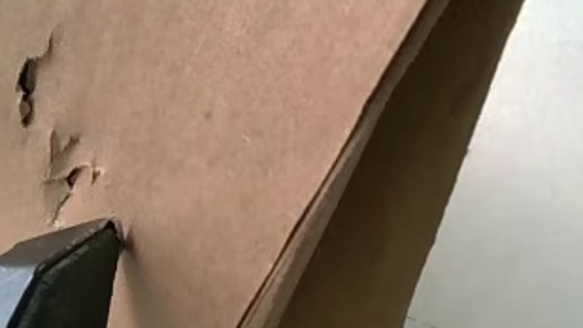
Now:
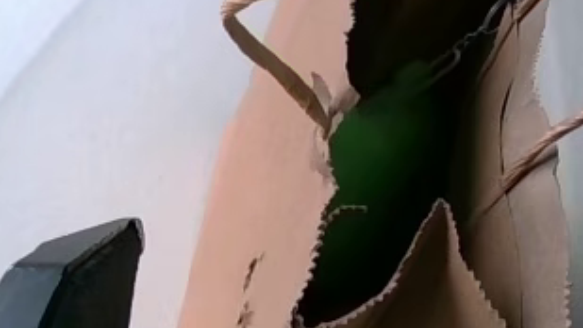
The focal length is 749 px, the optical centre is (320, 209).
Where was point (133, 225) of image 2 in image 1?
on the gripper
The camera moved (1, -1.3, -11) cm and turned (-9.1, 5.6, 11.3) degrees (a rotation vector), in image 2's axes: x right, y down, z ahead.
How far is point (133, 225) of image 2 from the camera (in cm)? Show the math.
In image 1: it moves with the camera, so can't triangulate
Depth by eye ≈ 9.9 cm
